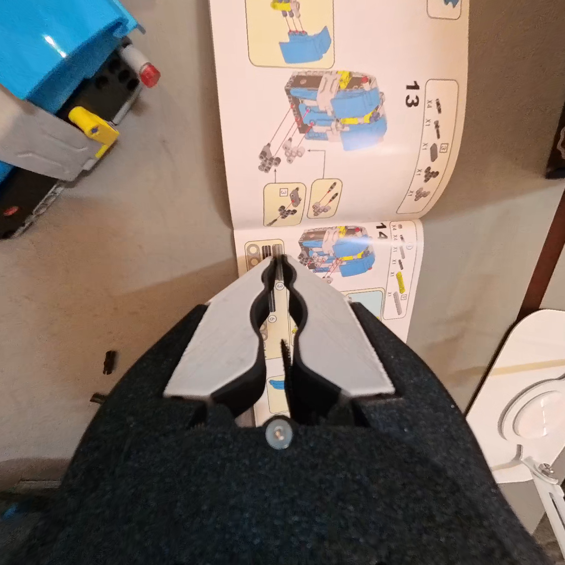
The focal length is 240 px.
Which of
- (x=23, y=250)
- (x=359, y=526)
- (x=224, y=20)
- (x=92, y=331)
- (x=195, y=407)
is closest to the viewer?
(x=359, y=526)

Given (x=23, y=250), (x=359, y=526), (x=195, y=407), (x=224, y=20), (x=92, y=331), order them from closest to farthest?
(x=359, y=526) < (x=195, y=407) < (x=224, y=20) < (x=23, y=250) < (x=92, y=331)

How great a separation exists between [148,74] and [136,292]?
113mm

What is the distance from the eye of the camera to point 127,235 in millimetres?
140

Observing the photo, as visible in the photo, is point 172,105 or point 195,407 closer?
point 195,407

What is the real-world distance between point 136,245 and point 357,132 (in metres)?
0.141

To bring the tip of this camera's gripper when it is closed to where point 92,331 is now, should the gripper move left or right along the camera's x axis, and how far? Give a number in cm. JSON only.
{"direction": "left", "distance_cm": 12.3}

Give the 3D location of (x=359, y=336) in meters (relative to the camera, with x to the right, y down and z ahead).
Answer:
(0.026, 0.018, 0.080)

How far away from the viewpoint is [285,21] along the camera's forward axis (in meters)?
0.112

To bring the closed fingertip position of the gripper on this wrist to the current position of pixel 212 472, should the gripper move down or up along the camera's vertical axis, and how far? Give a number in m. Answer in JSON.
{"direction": "down", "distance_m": 0.052}

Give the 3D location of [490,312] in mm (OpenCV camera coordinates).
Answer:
(181, 26, 206)

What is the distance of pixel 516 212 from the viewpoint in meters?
0.178

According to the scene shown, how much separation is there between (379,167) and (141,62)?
11.8 cm

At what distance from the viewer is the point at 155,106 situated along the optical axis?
0.123 metres

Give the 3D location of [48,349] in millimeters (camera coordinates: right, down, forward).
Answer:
(-152, 43, 154)

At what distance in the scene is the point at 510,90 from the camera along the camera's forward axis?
14.9cm

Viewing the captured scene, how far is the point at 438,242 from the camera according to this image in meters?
0.176

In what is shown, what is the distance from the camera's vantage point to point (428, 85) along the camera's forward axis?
0.125 meters

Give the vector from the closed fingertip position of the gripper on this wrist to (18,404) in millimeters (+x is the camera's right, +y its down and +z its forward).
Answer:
(-179, 98, 9)

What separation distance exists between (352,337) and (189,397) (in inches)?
2.07

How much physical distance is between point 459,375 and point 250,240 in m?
0.234

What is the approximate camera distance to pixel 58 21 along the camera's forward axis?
0.070 metres

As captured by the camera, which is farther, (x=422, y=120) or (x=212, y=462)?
(x=422, y=120)

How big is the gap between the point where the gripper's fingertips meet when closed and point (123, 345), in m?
0.123

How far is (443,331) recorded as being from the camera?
0.671ft

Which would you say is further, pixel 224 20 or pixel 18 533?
pixel 18 533
